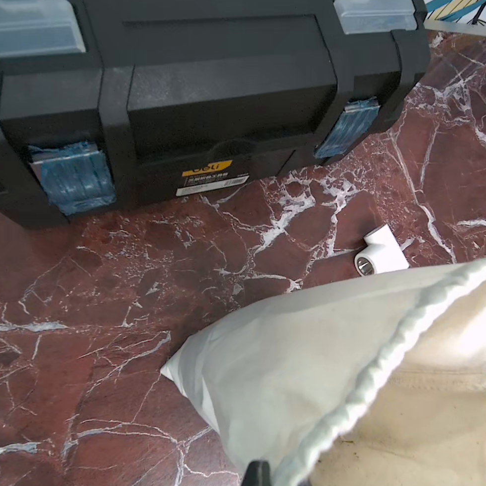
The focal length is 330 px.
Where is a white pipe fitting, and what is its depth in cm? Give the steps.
Location: (381, 258)
Edges: (356, 266), (398, 245)
Span in pixels = sqrt((398 - 356)**2 + (266 - 245)**2) = 47 px
True span ~ 6.0 cm
Depth = focal length * true span / span in pixels = 330 * 6.0 / 47 = 42.1 cm
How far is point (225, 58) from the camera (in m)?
0.233
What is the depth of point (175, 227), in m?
0.382
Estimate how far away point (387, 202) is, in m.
0.487
